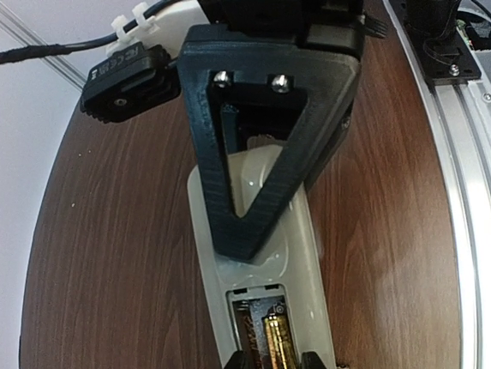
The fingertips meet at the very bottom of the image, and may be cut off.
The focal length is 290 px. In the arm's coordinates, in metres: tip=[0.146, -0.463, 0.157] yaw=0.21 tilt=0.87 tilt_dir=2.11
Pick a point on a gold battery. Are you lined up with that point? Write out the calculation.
Gold battery: at (277, 326)
Where the gripper would land if lowered straight down: (284, 360)
Error right in the image ≈ -0.003 m
Error up in the image ≈ 0.014 m
Image right, in the arm's axes = (cos(yaw), sin(yaw)) = (cos(0.21), sin(0.21)) = (0.978, 0.208)
Image up, in the arm's axes = (-sin(yaw), cos(yaw)) = (-0.208, 0.978)
Move = error right × image right + error up × image up = -0.003 × (0.978, 0.208) + 0.014 × (-0.208, 0.978) = (-0.006, 0.013) m
New position = tip + move = (0.146, -0.463) + (-0.006, 0.013) = (0.140, -0.450) m
Distance to move = √((-0.006)² + 0.013²) = 0.014 m
Lined up (within 0.02 m)? 0.014 < 0.02, so yes
